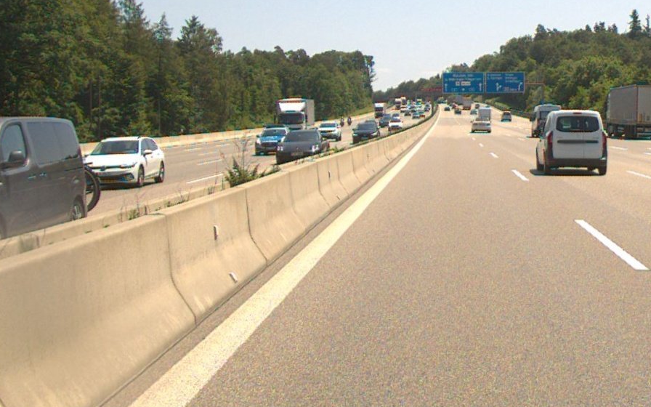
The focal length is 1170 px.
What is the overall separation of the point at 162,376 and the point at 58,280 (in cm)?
115

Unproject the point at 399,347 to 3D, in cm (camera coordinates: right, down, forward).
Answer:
(51, 94, 807)

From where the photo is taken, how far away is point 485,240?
14.9 m

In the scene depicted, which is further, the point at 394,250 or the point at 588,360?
the point at 394,250

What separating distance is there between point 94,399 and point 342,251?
299 inches

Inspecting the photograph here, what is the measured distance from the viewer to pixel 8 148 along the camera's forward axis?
18864 mm

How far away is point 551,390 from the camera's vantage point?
6673mm

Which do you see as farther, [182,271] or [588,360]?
[182,271]

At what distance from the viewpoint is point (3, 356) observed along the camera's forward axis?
5.63 meters

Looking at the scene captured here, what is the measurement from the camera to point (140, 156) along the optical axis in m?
37.0

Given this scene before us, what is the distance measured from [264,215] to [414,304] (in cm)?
381

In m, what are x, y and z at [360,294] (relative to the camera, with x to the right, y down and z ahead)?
(0.31, 0.76, 10.45)

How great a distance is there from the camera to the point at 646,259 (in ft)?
42.5

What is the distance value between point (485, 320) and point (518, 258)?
13.4ft

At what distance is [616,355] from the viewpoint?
7589 mm

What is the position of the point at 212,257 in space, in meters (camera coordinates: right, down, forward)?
(-0.96, 0.44, 10.31)

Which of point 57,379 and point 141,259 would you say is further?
point 141,259

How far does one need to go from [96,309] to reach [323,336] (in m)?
2.03

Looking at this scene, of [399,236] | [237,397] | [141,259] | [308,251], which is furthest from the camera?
[399,236]

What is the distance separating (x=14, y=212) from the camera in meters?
15.8

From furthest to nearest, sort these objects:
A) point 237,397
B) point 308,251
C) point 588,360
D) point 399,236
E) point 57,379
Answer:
point 399,236 > point 308,251 > point 588,360 > point 237,397 > point 57,379

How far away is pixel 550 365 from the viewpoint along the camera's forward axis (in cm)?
738

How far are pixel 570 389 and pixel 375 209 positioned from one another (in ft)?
42.4
